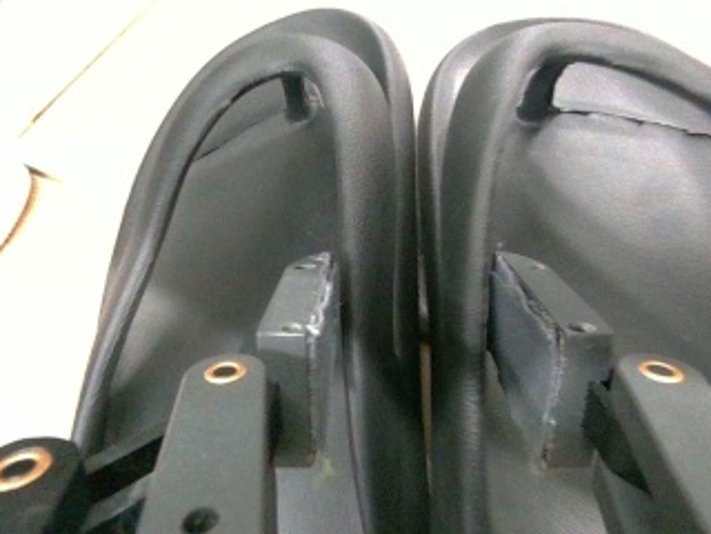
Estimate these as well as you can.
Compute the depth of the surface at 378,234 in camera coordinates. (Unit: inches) 4.2
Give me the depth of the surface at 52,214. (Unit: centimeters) 24.6
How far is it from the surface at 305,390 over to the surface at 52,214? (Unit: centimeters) 22.8
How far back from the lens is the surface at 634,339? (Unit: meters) 0.145
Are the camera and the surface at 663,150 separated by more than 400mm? No.
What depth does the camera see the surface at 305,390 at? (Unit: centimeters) 7.4
